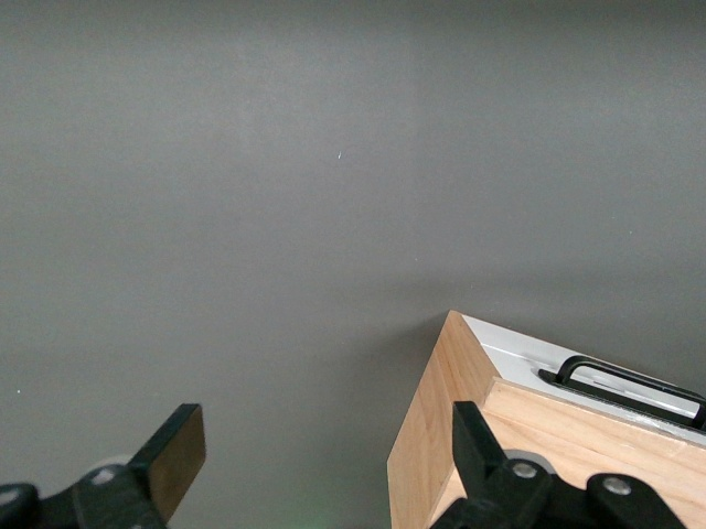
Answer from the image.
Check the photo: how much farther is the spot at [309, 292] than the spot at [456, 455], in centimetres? 44.4cm
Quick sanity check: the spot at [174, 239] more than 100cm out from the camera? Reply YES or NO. NO
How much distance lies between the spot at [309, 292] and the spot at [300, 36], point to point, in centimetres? 32.4cm
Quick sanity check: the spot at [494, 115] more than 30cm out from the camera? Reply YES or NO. YES
